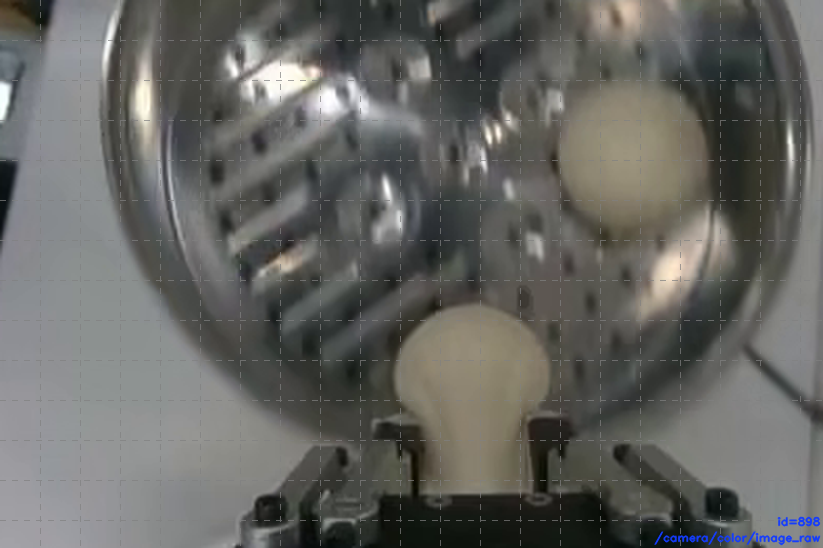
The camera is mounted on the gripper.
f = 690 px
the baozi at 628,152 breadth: 7.0 cm
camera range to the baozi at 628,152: 33.1 cm
